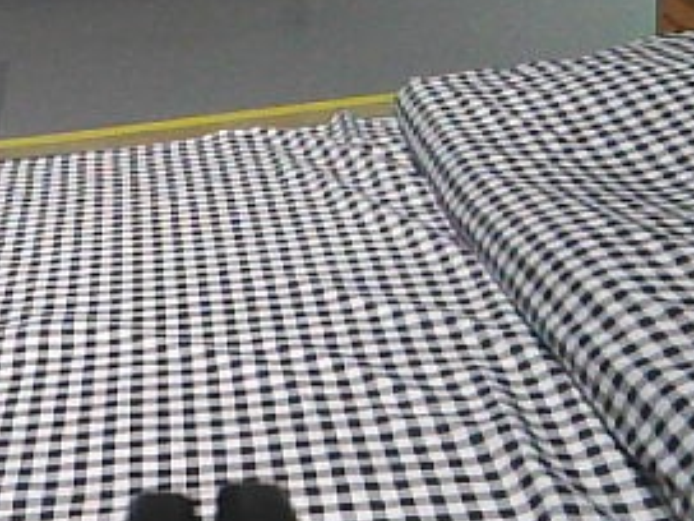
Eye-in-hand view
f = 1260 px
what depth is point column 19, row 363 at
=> 1052 millimeters from the camera.
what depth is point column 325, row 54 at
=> 3503 millimeters from the camera.
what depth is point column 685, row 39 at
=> 1475 millimeters from the camera.
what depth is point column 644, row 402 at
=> 867 millimeters from the camera.
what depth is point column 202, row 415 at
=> 969 millimeters from the camera.
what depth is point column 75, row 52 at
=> 3711 millimeters from the camera.
